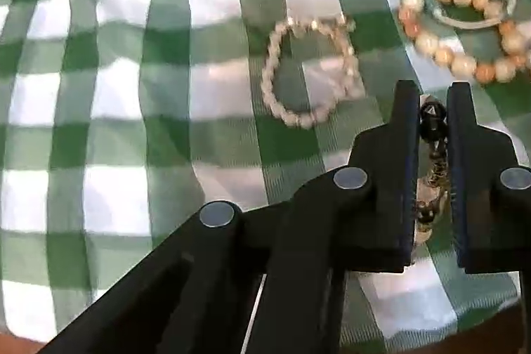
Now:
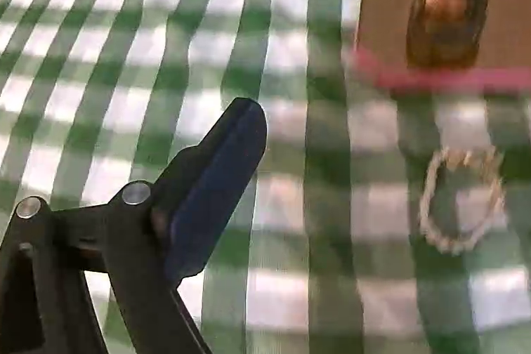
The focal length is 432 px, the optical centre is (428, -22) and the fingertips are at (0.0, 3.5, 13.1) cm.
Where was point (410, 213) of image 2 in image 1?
[253, 87]
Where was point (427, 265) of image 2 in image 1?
[273, 143]
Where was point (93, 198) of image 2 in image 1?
out of view
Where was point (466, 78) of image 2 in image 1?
out of view
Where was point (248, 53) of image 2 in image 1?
out of view
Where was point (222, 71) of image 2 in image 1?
out of view
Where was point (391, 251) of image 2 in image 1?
[231, 130]
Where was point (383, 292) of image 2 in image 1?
[225, 178]
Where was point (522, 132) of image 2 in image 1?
out of view
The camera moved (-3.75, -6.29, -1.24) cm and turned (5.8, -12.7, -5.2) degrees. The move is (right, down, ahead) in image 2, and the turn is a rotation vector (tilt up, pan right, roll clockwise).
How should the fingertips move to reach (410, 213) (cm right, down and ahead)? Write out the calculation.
Match in image 1: (253, 87)
Lens distortion: too large to triangulate
Depth by eye ~ 21.4 cm
Right of the camera ~ -1.0 cm
Down from the camera ~ 13.0 cm
Offset = (right, down, depth) - fingertips = (-1.0, 13.0, 21.4) - (0.0, 3.5, 13.1) = (-1.0, 9.5, 8.3) cm
Would the fingertips close on that exact spot? no
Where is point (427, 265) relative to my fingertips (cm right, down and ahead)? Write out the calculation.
Match in image 1: (273, 143)
Lens distortion: too large to triangulate
Depth by eye ~ 19.1 cm
Right of the camera ~ -0.1 cm
Down from the camera ~ 15.0 cm
Offset = (right, down, depth) - fingertips = (-0.1, 15.0, 19.1) - (0.0, 3.5, 13.1) = (-0.1, 11.5, 6.0) cm
Would the fingertips close on that exact spot? no
